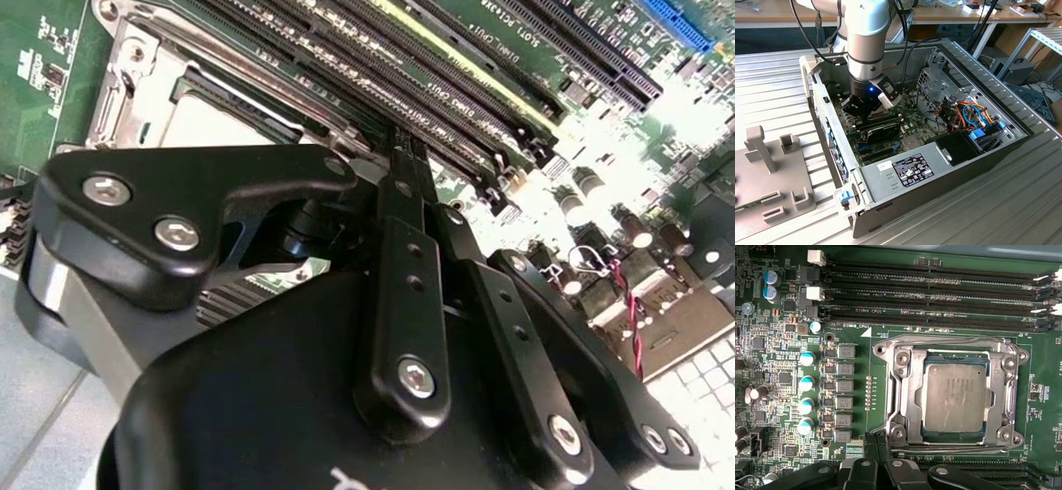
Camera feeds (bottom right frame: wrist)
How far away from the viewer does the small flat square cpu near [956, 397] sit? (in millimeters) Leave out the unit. 161
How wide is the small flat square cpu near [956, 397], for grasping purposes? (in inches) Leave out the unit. 1.6
